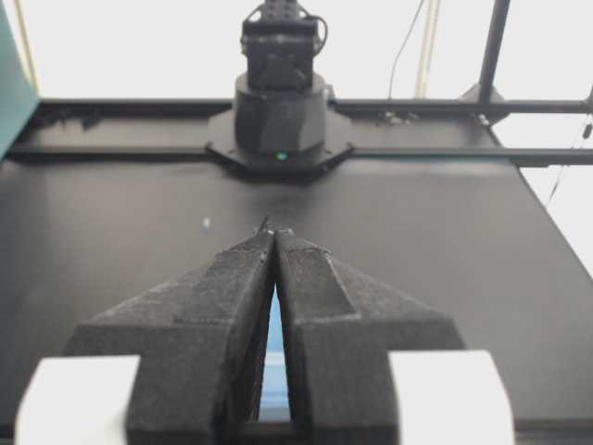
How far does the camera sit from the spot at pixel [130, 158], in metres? 0.847
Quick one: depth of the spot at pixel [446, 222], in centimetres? 71.0
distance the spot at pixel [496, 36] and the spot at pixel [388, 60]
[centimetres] 48.5
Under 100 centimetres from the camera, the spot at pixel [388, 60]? no
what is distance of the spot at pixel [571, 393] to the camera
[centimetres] 48.6
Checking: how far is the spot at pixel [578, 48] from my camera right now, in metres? 1.322
